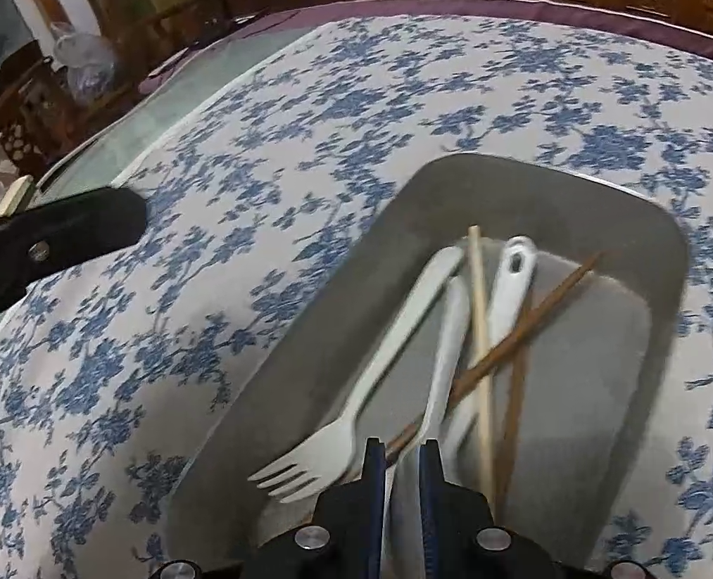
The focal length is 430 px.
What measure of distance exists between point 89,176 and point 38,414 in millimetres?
402

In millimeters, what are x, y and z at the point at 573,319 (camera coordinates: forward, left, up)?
(179, -98, -12)

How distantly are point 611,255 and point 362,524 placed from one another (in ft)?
0.526

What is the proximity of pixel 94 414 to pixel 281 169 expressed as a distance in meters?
0.224

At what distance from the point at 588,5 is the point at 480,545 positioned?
46.43 inches

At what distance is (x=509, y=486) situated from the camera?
0.144 m

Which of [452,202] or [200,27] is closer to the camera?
[452,202]

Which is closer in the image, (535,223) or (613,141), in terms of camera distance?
(535,223)

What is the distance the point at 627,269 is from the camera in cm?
16.8

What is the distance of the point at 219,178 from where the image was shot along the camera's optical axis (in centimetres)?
36.0

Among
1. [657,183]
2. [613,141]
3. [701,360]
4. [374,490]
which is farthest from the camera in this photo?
[613,141]

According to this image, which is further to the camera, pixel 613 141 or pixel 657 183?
pixel 613 141

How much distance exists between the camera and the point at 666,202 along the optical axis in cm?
20.9

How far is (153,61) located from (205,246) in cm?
156.7

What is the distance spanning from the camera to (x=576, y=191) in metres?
0.161

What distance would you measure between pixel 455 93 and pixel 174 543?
371mm

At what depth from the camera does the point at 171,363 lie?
239 mm

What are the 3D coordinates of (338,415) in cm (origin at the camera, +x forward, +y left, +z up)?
(18.4, 0.8, -5.5)

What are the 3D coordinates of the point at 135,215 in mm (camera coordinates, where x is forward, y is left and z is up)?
(123, 69, 25)

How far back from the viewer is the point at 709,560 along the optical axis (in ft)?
0.319

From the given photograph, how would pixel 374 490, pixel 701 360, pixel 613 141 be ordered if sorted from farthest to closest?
1. pixel 613 141
2. pixel 701 360
3. pixel 374 490

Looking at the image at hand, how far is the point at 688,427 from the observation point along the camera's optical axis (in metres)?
0.133

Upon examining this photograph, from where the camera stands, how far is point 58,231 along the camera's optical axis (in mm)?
99
